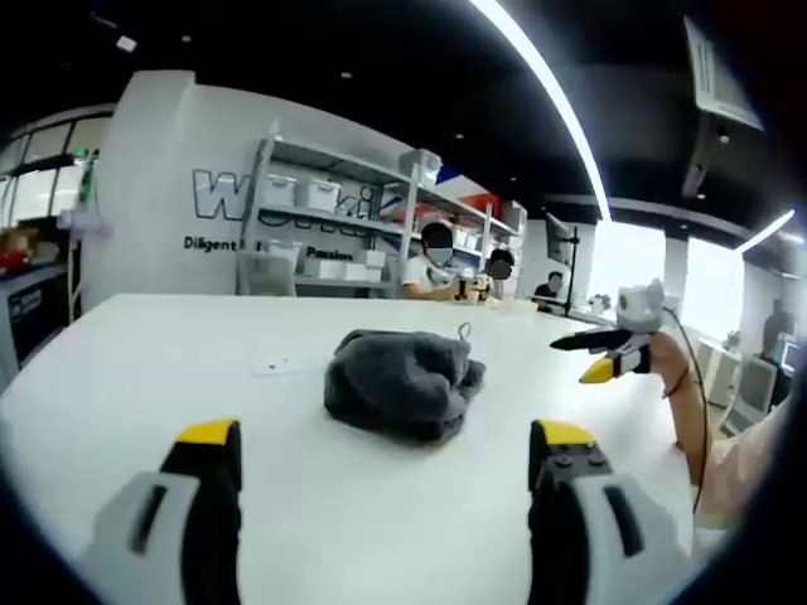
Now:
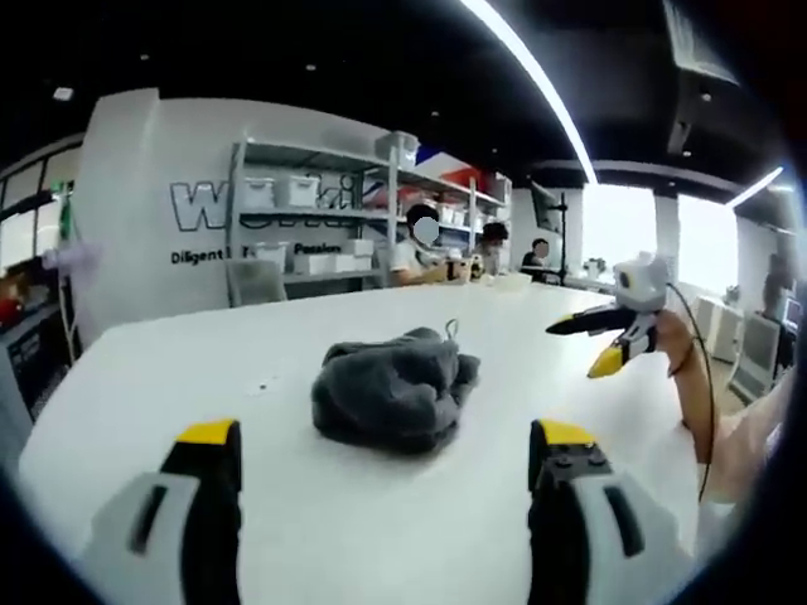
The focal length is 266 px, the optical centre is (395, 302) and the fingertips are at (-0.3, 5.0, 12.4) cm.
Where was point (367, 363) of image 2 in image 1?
[387, 346]
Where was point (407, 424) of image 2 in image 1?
[420, 407]
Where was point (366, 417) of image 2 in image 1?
[379, 398]
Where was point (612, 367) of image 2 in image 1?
[604, 375]
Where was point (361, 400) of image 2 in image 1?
[377, 380]
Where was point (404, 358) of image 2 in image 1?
[422, 346]
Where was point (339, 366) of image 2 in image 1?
[360, 346]
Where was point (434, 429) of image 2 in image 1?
[444, 416]
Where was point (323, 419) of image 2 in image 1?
[335, 399]
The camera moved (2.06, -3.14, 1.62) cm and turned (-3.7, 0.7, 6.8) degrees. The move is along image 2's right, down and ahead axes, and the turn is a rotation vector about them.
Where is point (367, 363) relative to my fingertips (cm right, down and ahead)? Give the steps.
Match in image 1: (387, 346)
Lens distortion: small
With the camera's turn undone = (387, 346) rotated by (3.7, -0.7, -6.8) degrees = (388, 329)
Shift in y = 329 - 363 = -34 px
Pixels from centre = 329 - 302 = 27 px
Depth = (focal length × move down - pixels from centre × move ahead) / shift = (266 × (-3.14) - 27 × 1.62) / (-34) = (-835.24 - 43.74) / (-34) = -878.98 / (-34) = 25.9 cm
Right of the camera ≈ -2.8 cm
Down from the camera ≈ 6.1 cm
Offset = (right, down, depth) - fingertips = (-2.8, 6.1, 25.9) - (-0.3, 5.0, 12.4) = (-2.5, 1.1, 13.5) cm
Between the fingers? no
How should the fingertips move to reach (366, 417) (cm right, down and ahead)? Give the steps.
Match in image 1: (379, 398)
Lens distortion: too large to triangulate
Depth ≈ 24.0 cm
Right of the camera ≈ -2.9 cm
Down from the camera ≈ 11.2 cm
Offset = (right, down, depth) - fingertips = (-2.9, 11.2, 24.0) - (-0.3, 5.0, 12.4) = (-2.6, 6.2, 11.6) cm
Between the fingers? no
